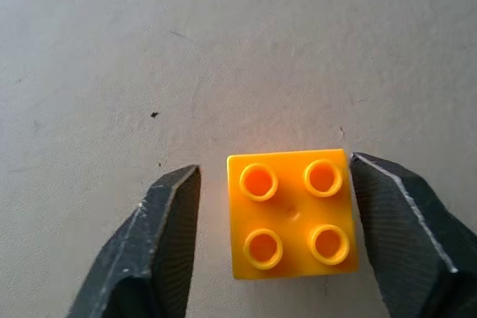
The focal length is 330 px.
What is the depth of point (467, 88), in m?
0.121
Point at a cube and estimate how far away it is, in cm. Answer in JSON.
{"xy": [292, 214], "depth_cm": 9.1}
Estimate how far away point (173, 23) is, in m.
0.138
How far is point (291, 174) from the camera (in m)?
0.093
